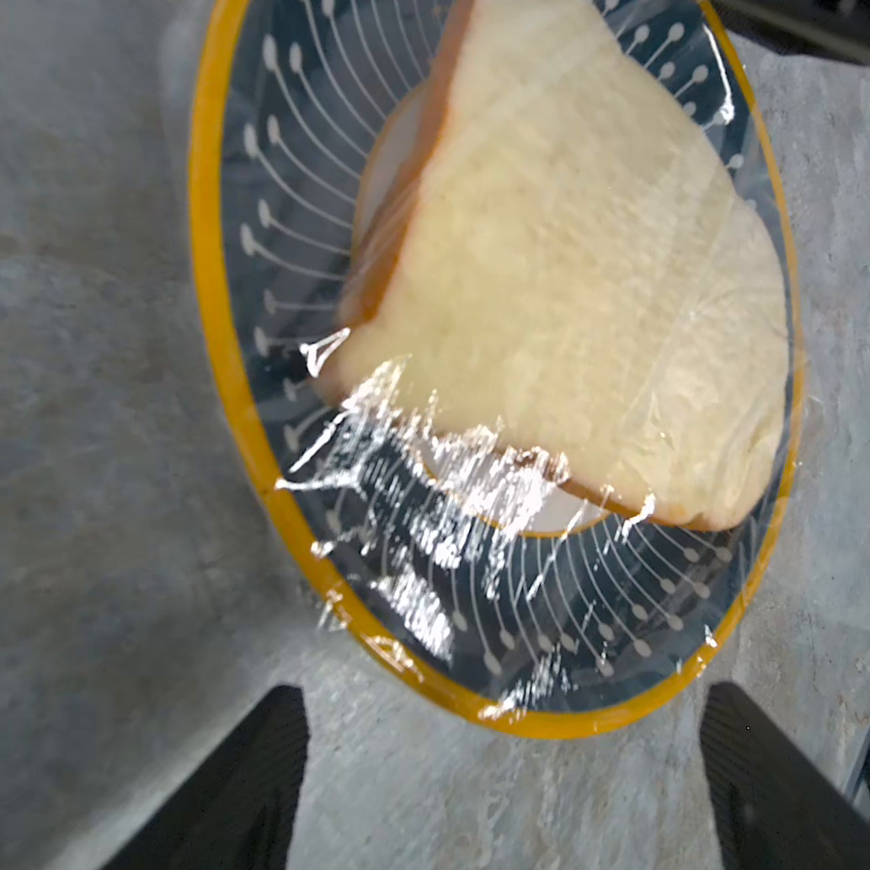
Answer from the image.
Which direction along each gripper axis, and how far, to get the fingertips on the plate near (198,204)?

The TCP reaches the plate near (198,204) after a tool-frame translation of 4.5 centimeters left, 7.3 centimeters up and 2.2 centimeters forward.

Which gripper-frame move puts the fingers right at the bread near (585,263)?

It's 1.7 centimeters right, 5.4 centimeters up and 6.0 centimeters forward.

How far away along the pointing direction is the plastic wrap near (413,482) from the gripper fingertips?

The plastic wrap: 2.3 centimeters.

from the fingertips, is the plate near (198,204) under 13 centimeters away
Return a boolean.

True

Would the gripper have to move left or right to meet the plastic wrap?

It's left for the plastic wrap.

